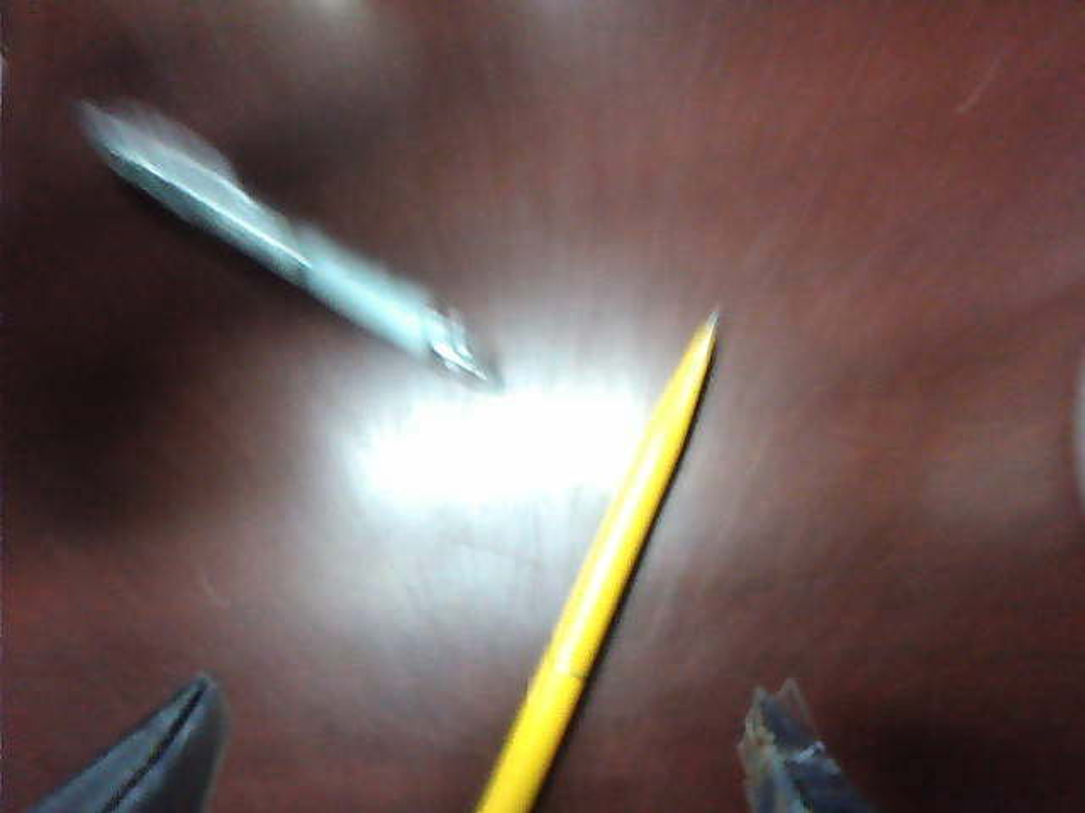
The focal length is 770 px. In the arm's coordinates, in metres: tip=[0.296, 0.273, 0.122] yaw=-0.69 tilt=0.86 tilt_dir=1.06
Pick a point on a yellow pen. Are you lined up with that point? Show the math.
Yellow pen: pixel (611, 559)
Where the gripper would land if lowered straight down: (576, 676)
Error right in the image ≈ 0.008 m
Error up in the image ≈ 0.023 m
Image right, in the arm's axes = (cos(yaw), sin(yaw)) = (cos(-0.69), sin(-0.69)) = (0.771, -0.637)
Image up, in the arm's axes = (-sin(yaw), cos(yaw)) = (0.637, 0.771)
Move = error right × image right + error up × image up = 0.008 × (0.771, -0.637) + 0.023 × (0.637, 0.771) = (0.021, 0.013) m
New position = tip + move = (0.296, 0.273) + (0.021, 0.013) = (0.317, 0.286) m
Length of the move = √(0.021² + 0.013²) = 0.025 m
Lined up (within 0.02 m)? 0.025 ≥ 0.02, so no
